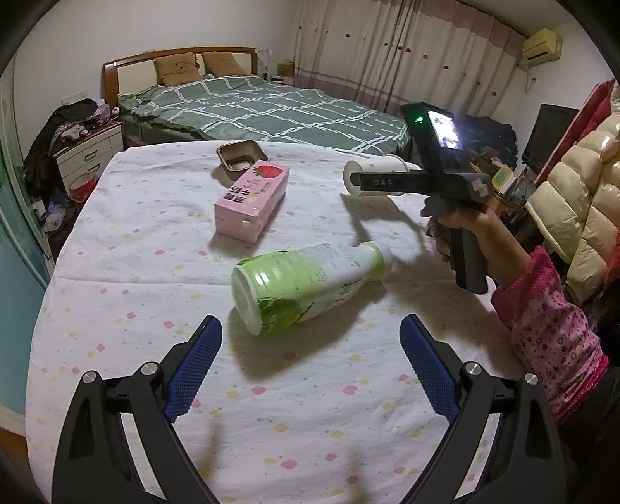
Estimate the camera's range to the spot at (393, 268). [centimetres] Answer in JSON.

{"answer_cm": 27.0}

Estimate the camera's range to the spot at (161, 93). [centimetres] Answer in JSON.

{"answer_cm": 130.4}

Estimate the camera's range to the spot at (181, 148). [centimetres] Answer in JSON.

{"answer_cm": 35.0}

Estimate the camera's range to the spot at (254, 289). [centimetres] Answer in JSON.

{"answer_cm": 15.1}

Estimate the camera's range to the spot at (364, 293). [centimetres] Answer in JSON.

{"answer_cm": 23.6}

Estimate the camera's range to the spot at (381, 118). [centimetres] Answer in JSON.

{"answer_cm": 170.5}

